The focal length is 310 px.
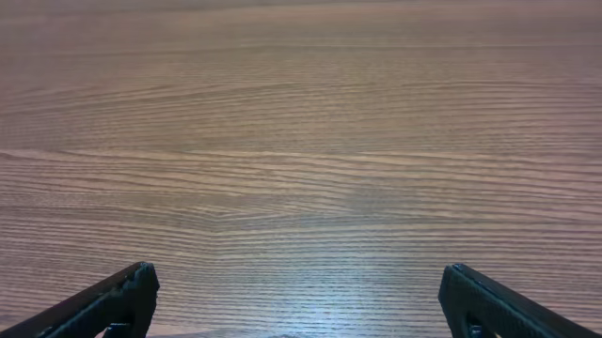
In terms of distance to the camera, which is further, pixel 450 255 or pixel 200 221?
pixel 200 221

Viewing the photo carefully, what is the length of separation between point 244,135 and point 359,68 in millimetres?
183

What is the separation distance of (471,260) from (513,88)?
23.9cm

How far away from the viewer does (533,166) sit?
0.272 meters

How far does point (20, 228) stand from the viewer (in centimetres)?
26.3

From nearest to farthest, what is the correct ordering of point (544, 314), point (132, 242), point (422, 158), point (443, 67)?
point (544, 314), point (132, 242), point (422, 158), point (443, 67)

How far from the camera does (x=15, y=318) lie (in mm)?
213

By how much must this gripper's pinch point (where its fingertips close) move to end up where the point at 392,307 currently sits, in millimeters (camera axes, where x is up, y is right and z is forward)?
(-58, 63, 107)

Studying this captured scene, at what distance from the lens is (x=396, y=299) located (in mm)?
205

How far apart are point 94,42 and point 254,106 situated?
1.142ft

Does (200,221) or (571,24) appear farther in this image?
(571,24)

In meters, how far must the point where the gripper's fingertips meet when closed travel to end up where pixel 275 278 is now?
0.135

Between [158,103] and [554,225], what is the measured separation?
413mm

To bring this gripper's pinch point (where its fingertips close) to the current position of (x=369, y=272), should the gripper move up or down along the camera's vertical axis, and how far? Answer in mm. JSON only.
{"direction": "down", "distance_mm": 41}

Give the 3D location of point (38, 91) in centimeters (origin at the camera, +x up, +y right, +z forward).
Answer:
(10.4, -35.4, 41.1)

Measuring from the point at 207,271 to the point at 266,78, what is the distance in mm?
257

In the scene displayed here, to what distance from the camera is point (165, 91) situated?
0.391m

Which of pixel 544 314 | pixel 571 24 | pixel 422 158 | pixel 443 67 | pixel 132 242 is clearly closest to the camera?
pixel 544 314

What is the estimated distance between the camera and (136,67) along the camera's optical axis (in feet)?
1.433

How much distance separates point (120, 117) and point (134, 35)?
0.233 m

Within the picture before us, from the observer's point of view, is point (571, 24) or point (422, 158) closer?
point (422, 158)

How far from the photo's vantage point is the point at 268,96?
1.208 ft

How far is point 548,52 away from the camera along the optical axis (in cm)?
39.6

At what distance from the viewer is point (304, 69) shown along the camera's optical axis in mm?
404

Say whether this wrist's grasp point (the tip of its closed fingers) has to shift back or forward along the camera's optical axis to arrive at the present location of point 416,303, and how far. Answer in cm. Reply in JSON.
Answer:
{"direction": "forward", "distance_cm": 10.8}

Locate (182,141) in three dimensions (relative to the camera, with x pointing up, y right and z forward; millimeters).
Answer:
(28, -124, 325)

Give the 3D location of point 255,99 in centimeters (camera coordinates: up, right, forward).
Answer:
(8.1, -5.1, 36.6)
